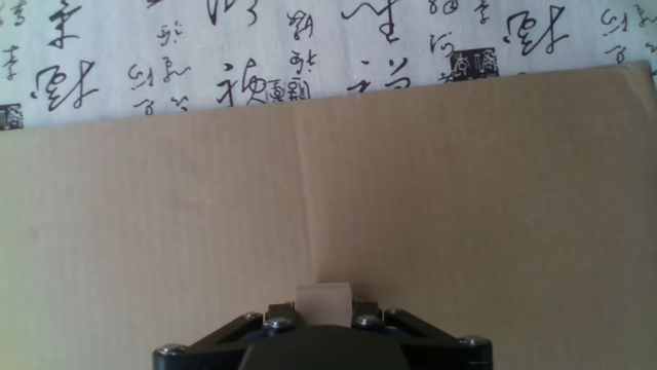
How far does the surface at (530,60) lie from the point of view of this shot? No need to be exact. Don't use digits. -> thirty centimetres
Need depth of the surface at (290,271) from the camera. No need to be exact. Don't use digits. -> twenty-eight centimetres
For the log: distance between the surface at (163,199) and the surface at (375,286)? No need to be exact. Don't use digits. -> fourteen centimetres
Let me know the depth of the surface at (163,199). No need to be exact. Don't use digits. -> twenty-nine centimetres
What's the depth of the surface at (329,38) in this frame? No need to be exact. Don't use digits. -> thirty centimetres
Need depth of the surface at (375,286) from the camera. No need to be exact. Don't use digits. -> twenty-eight centimetres
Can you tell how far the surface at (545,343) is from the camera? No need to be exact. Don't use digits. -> twenty-eight centimetres
